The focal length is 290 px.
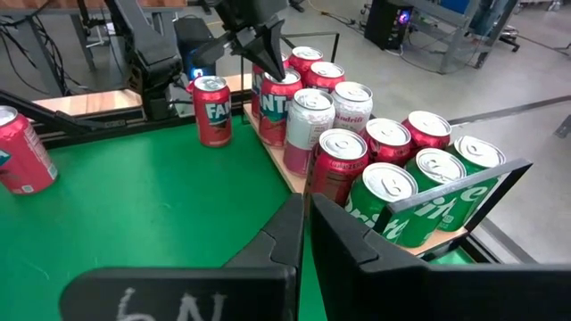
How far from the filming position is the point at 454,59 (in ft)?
9.860

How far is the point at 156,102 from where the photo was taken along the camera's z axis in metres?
0.557

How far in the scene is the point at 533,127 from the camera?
230.0 centimetres

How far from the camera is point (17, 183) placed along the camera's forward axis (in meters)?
0.412

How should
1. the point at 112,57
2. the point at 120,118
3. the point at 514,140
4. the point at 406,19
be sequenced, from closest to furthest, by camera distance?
the point at 120,118, the point at 514,140, the point at 112,57, the point at 406,19

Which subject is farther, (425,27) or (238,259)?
(425,27)

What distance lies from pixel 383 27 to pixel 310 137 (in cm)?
333.0

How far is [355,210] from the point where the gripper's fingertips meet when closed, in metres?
0.197

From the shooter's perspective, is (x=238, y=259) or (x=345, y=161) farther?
(x=345, y=161)

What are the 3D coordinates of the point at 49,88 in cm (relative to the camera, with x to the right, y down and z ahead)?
(-111.2, -33.1, 136.5)

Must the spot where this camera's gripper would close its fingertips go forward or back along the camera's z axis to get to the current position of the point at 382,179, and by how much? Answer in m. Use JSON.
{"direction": "forward", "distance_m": 0.178}

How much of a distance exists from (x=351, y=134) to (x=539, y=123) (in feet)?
9.433

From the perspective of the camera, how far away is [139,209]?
1.423 ft

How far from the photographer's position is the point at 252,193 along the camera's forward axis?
1.561 ft

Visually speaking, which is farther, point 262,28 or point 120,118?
point 120,118

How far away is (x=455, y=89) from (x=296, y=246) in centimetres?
316.1

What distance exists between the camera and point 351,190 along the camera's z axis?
30.4cm

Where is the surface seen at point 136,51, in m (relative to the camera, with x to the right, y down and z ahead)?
(-0.241, -0.176, 0.475)

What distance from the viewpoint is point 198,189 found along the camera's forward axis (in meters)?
0.474

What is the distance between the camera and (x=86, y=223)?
0.408 metres

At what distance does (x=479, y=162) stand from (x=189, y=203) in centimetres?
39.1

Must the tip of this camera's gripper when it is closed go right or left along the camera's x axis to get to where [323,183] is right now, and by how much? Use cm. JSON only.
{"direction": "right", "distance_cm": 3.4}

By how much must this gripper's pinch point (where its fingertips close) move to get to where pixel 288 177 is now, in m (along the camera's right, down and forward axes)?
(-0.003, 0.012, 0.344)

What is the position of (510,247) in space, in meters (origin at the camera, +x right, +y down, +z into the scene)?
(1.143, 0.448, 1.446)

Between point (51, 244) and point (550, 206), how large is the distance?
7.457ft

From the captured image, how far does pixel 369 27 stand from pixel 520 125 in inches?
74.37

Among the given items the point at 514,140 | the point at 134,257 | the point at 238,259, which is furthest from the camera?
the point at 514,140
